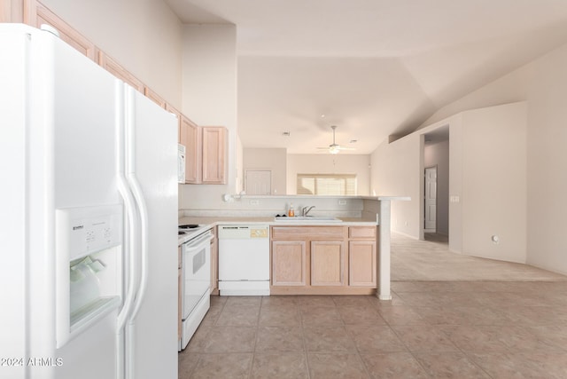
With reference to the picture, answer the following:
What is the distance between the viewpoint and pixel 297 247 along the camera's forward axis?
310 cm

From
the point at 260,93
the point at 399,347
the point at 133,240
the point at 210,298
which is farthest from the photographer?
the point at 260,93

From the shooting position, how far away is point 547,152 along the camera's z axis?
13.5ft

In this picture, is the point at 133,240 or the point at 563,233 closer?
the point at 133,240

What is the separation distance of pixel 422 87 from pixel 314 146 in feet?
14.1

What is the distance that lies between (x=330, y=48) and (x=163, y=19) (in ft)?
8.51

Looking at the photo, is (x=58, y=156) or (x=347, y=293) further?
(x=347, y=293)

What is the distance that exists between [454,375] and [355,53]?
4664 millimetres

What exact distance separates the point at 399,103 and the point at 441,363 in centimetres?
599

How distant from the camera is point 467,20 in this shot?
3551 millimetres

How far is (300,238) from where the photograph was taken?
10.2 ft

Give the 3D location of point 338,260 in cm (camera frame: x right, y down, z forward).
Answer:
(67, 86, 309)

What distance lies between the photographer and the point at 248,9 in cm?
336

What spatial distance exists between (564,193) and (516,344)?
311 centimetres

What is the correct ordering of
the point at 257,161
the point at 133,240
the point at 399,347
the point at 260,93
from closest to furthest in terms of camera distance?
the point at 133,240
the point at 399,347
the point at 260,93
the point at 257,161

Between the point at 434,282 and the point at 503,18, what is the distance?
3.74 meters

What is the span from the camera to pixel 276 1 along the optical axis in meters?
3.17

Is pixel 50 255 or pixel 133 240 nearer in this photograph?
pixel 50 255

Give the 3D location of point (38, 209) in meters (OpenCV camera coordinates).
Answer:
(-0.64, 0.05, 0.67)

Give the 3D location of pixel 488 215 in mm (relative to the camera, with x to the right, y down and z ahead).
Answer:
(3889, 487, 4848)

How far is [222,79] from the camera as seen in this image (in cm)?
382

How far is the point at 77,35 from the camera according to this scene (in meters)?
1.47

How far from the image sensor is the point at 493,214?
15.8ft
